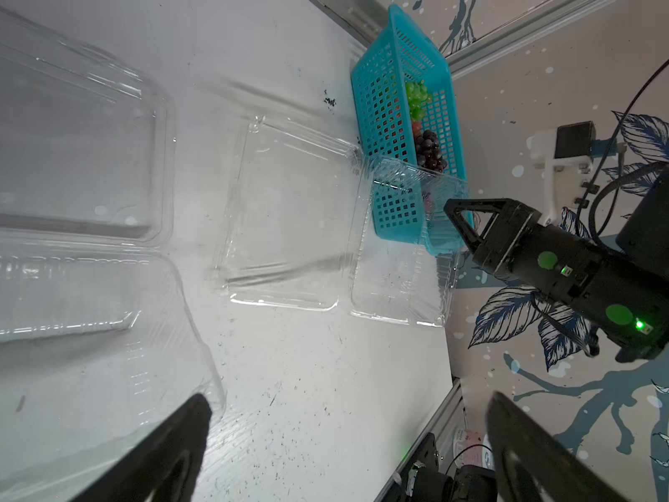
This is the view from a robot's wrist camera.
### Which one is farther, camera-wise: the surface at 500,183 or the surface at 268,319?
surface at 500,183

### Which is the far one, the surface at 412,108 or the surface at 545,293?
surface at 412,108

### Need depth of the surface at 654,459 from the camera. (in centimeters) Leave out the unit.
49

### Give me the depth of the surface at 120,276. (in centimeters) Leave out the unit.
22

### Please report the distance between the lens and the surface at 202,321. (in centimeters) Leave out the unit.
26

